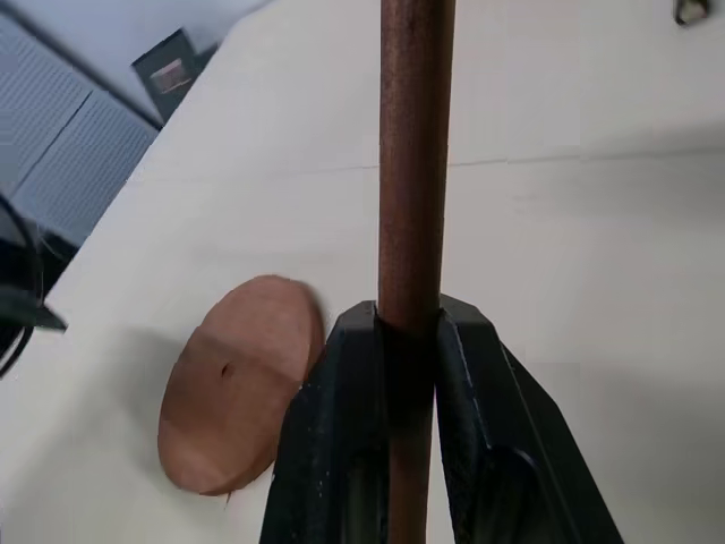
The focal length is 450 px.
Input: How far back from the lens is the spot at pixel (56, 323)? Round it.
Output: 0.24 m
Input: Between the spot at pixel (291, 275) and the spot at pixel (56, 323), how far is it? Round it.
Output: 0.14 m
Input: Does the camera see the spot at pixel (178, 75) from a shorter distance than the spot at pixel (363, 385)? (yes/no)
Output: No
